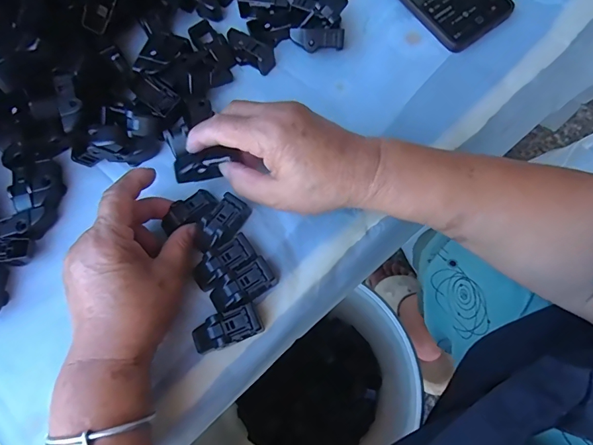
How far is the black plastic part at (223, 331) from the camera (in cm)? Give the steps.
Opposite edges: (193, 340), (257, 317)
Real span ≈ 4.9 cm
Span in pixels = √((257 − 193)² + (340 − 317)²) = 68 px
Focal length ≈ 410 px
Distance = focal length × real span ÷ span in pixels = 410 × 4.9 ÷ 68 = 29.5 cm
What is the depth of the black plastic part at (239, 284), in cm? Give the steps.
Opposite edges: (213, 303), (272, 270)
Real span ≈ 5.0 cm
Span in pixels = √((272 − 213)² + (303 − 270)²) = 68 px
Distance = focal length × real span ÷ span in pixels = 410 × 5.0 ÷ 68 = 30.1 cm
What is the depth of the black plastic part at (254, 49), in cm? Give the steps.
Opposite edges: (227, 38), (275, 62)
Real span ≈ 5.0 cm
Span in pixels = √((275 − 227)² + (62 − 38)²) = 54 px
Distance = focal length × real span ÷ span in pixels = 410 × 5.0 ÷ 54 = 38.0 cm
